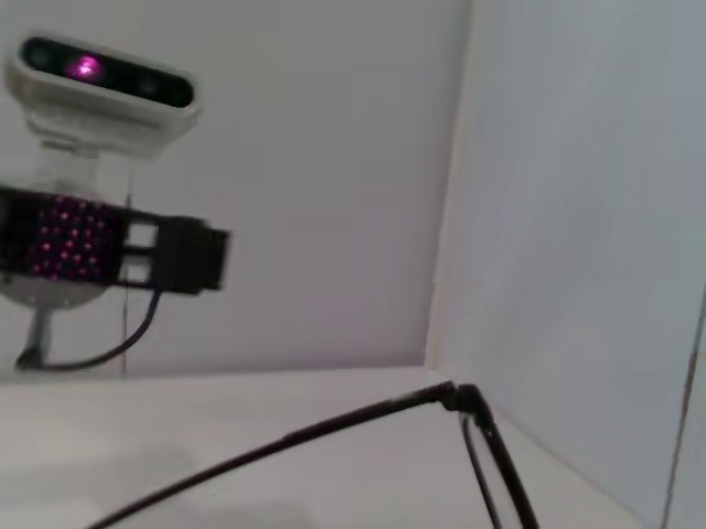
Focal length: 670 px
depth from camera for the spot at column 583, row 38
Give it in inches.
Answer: 24.2 in.
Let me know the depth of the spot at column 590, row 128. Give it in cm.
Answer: Close to 60.3 cm.
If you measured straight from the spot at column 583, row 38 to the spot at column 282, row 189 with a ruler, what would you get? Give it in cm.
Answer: 33.4 cm or so.
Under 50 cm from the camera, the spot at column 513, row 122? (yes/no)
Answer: No.
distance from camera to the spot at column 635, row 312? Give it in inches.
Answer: Estimated at 21.9 in.
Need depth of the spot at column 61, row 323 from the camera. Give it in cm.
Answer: Looks like 68.3 cm.
